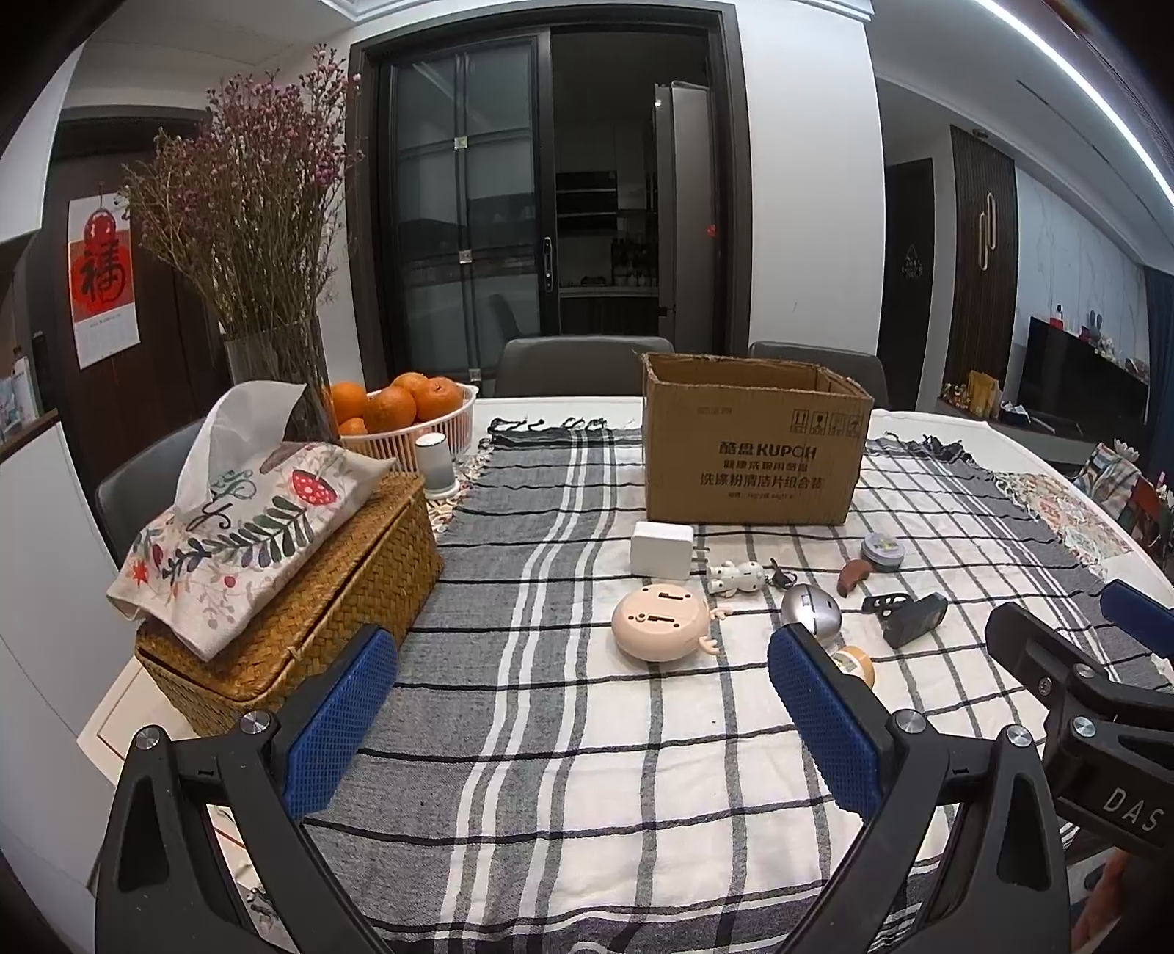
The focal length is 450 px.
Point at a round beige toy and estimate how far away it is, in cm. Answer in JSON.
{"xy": [658, 624], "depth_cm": 30.2}
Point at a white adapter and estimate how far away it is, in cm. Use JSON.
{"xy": [662, 548], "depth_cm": 38.4}
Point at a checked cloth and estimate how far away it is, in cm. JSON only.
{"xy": [540, 789], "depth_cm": 22.6}
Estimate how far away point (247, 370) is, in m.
0.359
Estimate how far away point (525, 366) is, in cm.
90.0
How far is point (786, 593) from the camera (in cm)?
33.9
